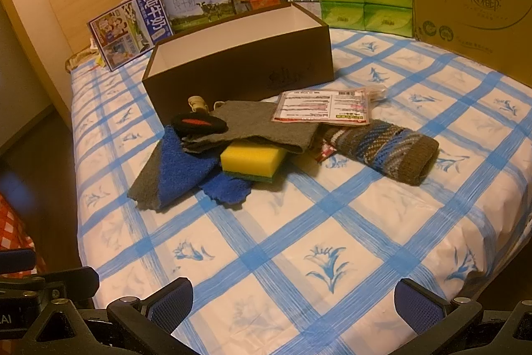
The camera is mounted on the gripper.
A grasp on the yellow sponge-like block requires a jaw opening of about 46mm.
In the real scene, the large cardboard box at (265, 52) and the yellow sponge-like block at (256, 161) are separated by 232mm, point to point.
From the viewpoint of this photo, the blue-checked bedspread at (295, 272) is 323mm away.
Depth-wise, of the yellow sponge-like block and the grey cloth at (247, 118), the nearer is the yellow sponge-like block.
